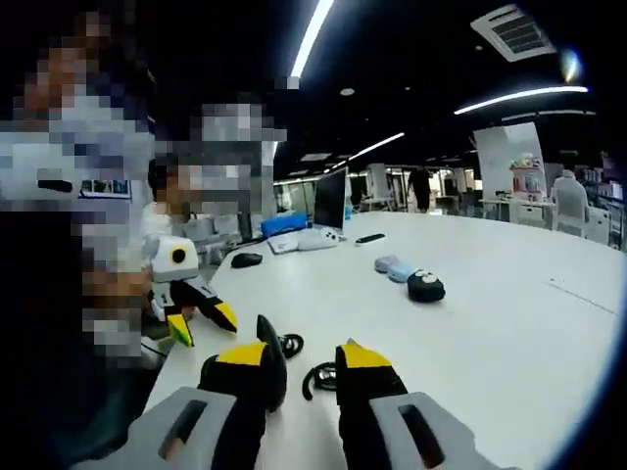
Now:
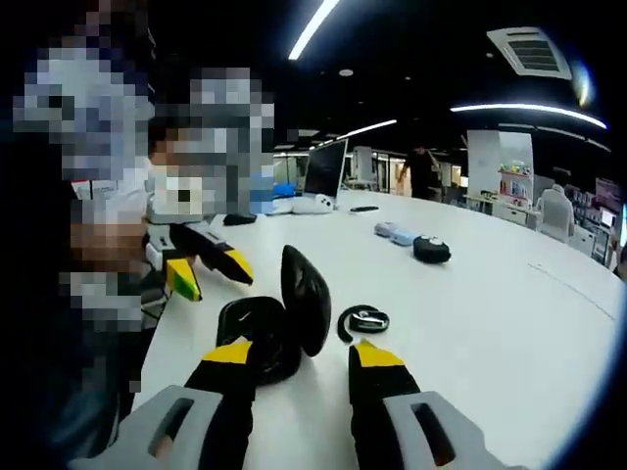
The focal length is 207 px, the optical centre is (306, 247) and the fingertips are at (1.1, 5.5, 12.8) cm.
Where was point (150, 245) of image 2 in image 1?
[154, 301]
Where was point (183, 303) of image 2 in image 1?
[182, 347]
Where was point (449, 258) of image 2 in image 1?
[443, 295]
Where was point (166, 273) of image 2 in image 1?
[167, 324]
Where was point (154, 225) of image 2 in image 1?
[156, 283]
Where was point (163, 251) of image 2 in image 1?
[164, 307]
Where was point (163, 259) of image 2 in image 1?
[164, 315]
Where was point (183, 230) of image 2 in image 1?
[181, 286]
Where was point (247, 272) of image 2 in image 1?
[232, 323]
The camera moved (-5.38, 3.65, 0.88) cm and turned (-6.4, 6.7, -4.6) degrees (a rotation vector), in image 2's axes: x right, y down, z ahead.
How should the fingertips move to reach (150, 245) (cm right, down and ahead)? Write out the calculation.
Same point in image 1: (154, 301)
Lens distortion: too large to triangulate
Depth by eye: about 18.0 cm
Right of the camera: about -17.1 cm
Down from the camera: about -0.2 cm
Offset = (right, down, depth) - fingertips = (-17.1, -0.2, 18.0) - (1.1, 5.5, 12.8) = (-18.2, -5.7, 5.2) cm
Is that point where the fingertips would close? no
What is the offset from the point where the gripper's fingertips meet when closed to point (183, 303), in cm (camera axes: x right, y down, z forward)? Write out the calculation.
Same point in image 1: (182, 347)
Lens distortion: too large to triangulate
Depth by eye: about 19.7 cm
Right of the camera: about -13.7 cm
Down from the camera: about 6.2 cm
Offset = (right, down, depth) - fingertips = (-13.7, 6.2, 19.7) - (1.1, 5.5, 12.8) = (-14.8, 0.7, 6.9) cm
Is that point where the fingertips would close? no
